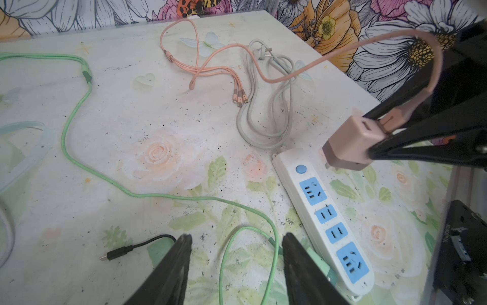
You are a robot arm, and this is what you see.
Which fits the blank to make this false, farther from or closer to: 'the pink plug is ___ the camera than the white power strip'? Farther from
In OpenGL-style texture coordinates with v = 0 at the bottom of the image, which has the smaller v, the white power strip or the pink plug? The white power strip
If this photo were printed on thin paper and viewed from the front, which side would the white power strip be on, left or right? Right
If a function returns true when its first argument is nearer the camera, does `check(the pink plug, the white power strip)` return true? Yes
